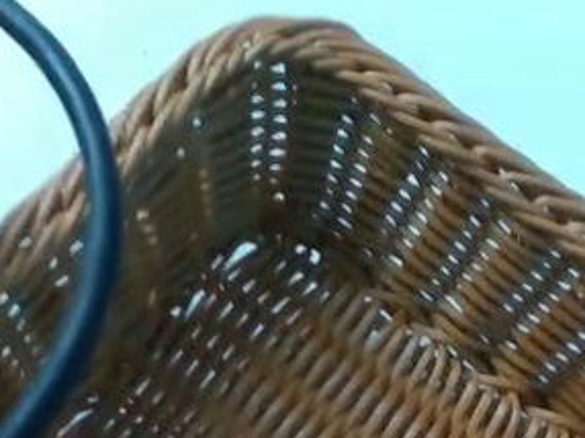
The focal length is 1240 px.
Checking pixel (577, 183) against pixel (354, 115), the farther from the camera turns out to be pixel (577, 183).
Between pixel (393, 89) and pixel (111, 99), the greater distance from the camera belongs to pixel (111, 99).
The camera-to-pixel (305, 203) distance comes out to 39.2 centimeters.
